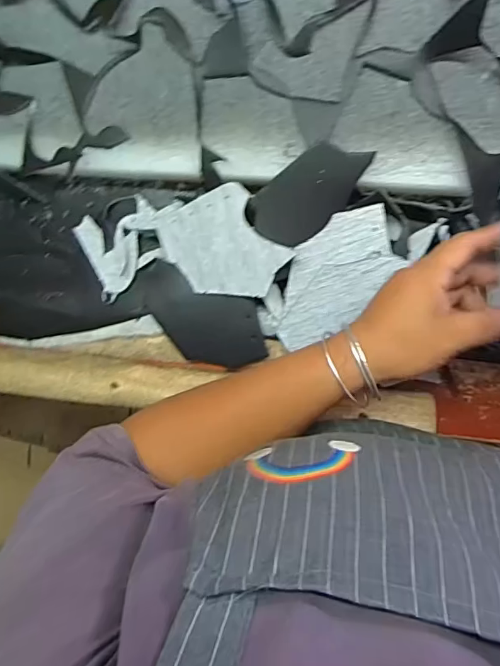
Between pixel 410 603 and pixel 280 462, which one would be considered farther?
pixel 280 462

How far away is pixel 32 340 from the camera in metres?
0.507

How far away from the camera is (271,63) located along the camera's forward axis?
0.424 meters

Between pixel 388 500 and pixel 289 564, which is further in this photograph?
pixel 388 500

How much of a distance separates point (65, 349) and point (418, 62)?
0.424 meters

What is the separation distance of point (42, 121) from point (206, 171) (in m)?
0.176

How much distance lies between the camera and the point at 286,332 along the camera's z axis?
44.3 centimetres

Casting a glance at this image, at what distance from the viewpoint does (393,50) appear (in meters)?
0.401

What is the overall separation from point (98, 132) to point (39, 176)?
0.088 m

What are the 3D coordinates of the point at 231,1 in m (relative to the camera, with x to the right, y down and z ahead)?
(-0.016, -0.281, 0.405)

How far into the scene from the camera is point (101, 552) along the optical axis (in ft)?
0.816

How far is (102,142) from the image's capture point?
0.463 m

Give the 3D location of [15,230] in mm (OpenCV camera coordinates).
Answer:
(-257, -113, 523)

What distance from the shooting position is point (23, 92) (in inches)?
18.51

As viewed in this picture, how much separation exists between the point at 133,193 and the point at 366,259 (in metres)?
0.250

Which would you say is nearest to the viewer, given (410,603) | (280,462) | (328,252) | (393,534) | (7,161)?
(410,603)

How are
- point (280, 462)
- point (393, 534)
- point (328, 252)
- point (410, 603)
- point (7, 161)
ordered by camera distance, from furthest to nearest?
point (7, 161), point (328, 252), point (280, 462), point (393, 534), point (410, 603)

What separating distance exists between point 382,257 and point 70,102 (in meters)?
0.334

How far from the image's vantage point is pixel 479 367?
1.401 feet

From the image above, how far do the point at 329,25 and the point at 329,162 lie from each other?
11.5cm

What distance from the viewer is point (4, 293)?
51.4 centimetres

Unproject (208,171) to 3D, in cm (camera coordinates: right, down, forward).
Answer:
(-3.8, -14.9, 44.2)
